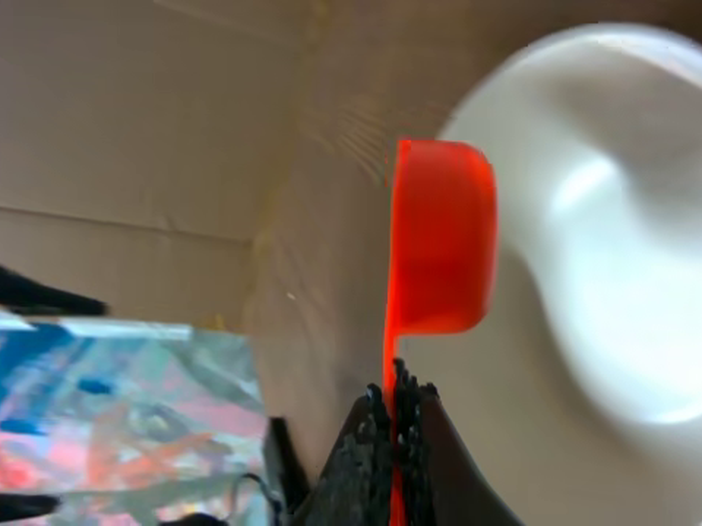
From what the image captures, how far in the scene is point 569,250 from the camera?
0.21m

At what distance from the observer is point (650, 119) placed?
15.9cm

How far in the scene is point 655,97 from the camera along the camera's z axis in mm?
146

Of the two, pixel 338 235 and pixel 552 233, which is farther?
pixel 338 235

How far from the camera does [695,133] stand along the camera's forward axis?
150mm

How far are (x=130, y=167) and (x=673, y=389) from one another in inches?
34.17

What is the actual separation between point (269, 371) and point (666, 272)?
0.70 meters

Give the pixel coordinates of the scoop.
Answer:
(440, 233)

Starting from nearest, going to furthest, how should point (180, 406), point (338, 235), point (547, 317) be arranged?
point (547, 317) → point (338, 235) → point (180, 406)

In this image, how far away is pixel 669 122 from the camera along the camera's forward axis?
154mm

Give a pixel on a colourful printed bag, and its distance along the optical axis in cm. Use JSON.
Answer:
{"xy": [111, 417], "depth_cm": 104.6}

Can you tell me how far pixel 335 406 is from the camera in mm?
535

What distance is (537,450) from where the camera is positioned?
187mm

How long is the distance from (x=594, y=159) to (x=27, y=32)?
83.7 cm

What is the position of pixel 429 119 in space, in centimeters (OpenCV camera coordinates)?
(7.2, -13.1, 42.5)

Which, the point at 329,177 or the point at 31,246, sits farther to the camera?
the point at 31,246

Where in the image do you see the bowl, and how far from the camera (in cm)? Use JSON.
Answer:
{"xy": [651, 250], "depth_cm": 17.6}

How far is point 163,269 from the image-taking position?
94.1cm

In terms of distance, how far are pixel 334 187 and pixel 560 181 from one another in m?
0.44

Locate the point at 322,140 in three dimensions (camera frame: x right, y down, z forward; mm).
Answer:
(-40, -179, 698)
